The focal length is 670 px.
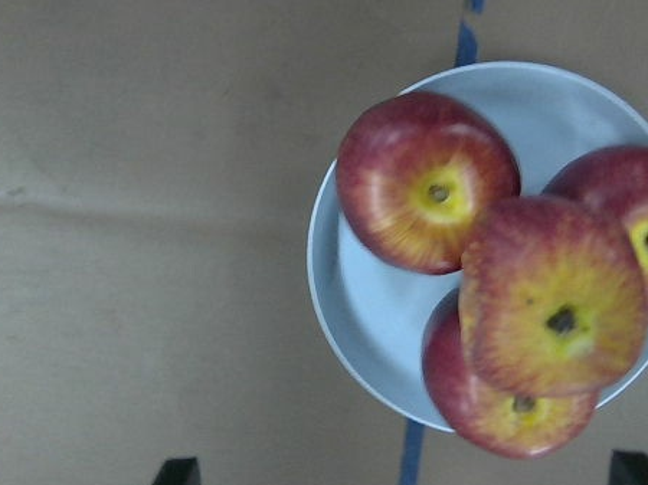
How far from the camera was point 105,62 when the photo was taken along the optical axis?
32.5cm

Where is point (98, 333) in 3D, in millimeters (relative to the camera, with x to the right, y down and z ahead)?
(-116, 47, 351)

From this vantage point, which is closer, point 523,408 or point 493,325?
point 493,325

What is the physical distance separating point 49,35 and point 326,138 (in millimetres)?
140

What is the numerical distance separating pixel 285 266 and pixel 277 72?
96 millimetres

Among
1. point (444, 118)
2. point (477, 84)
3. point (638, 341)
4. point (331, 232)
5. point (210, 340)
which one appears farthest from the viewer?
point (210, 340)

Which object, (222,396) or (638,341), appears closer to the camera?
(638,341)

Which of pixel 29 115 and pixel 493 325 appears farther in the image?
pixel 29 115

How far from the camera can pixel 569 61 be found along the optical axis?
0.32 m

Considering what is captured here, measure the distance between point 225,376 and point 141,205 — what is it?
0.10m

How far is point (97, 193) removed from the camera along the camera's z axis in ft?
1.11

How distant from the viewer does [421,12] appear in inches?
12.43

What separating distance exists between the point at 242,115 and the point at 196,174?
37mm

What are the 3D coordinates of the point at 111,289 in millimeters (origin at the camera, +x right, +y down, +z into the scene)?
(-108, 24, 346)

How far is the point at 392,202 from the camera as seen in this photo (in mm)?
261

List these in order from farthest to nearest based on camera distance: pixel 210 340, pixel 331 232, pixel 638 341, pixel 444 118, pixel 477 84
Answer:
pixel 210 340 > pixel 331 232 > pixel 477 84 > pixel 444 118 > pixel 638 341

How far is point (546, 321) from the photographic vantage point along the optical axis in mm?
210

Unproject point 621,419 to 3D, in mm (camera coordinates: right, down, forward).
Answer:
(158, 94, 352)

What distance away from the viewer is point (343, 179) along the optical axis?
27.4 cm

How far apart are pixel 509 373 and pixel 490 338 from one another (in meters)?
0.01

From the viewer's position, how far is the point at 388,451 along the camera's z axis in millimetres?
359

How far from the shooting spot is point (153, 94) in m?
0.33

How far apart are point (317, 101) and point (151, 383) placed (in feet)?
0.56
